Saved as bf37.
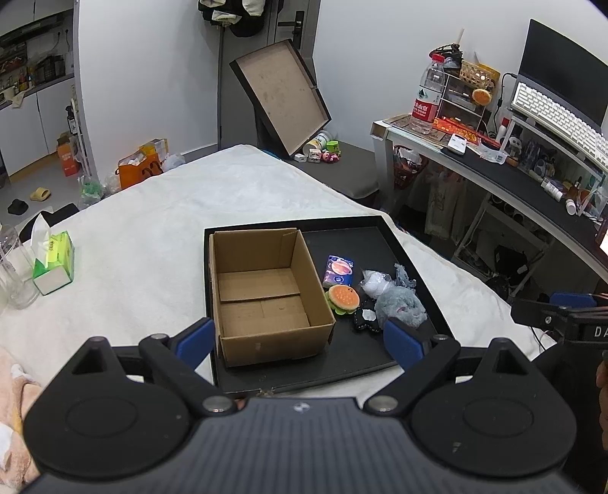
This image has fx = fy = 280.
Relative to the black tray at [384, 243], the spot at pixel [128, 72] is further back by 46.6 cm.
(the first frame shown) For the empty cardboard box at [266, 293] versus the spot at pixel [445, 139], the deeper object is the spot at pixel [445, 139].
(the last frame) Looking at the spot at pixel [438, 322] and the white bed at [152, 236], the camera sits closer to the spot at pixel [438, 322].
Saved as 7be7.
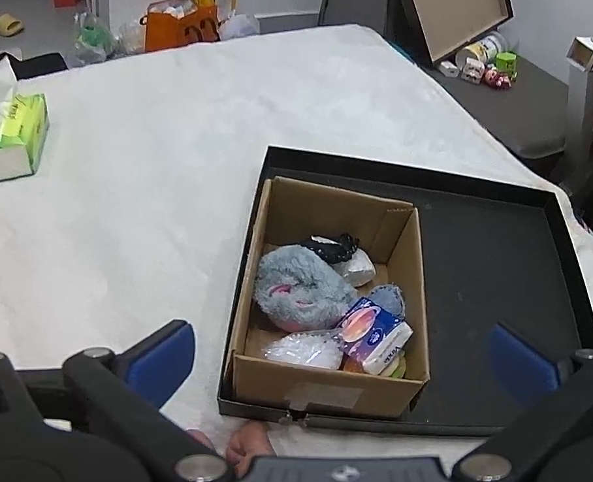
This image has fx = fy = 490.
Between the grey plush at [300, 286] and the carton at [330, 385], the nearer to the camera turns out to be the carton.
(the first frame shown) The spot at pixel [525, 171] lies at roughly 63.0 cm from the camera.
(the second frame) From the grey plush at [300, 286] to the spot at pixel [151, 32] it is 128.3 cm.
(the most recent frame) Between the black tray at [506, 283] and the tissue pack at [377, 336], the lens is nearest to the tissue pack.
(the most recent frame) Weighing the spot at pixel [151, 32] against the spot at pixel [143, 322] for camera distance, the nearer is the spot at pixel [143, 322].
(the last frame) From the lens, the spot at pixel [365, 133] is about 72.6 cm away.
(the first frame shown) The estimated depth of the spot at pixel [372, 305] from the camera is 49.1 cm.
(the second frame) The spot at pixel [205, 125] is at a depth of 69.9 cm.
